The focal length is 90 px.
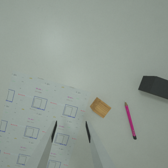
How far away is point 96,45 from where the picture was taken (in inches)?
9.65

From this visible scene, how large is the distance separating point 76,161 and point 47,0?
0.439 m

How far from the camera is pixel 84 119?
26.1 centimetres

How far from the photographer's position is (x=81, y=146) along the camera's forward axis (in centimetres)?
26.8

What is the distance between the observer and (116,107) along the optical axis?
0.902 feet

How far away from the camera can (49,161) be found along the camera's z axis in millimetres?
255

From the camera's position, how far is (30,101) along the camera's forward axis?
8.96 inches

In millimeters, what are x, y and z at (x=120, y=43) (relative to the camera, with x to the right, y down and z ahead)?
(94, -106, 257)

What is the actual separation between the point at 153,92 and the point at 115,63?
0.378 feet

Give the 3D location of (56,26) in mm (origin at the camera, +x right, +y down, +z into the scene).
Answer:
(-70, -142, 221)

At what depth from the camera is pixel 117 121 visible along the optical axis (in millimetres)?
281

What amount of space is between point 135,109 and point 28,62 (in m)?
0.321

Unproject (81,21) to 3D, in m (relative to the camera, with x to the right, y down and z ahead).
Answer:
(-0.009, -0.157, 0.231)

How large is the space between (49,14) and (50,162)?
1.312 ft

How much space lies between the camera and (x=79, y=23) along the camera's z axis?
0.758ft

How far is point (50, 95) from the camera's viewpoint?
0.773ft

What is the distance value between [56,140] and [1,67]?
0.798 ft
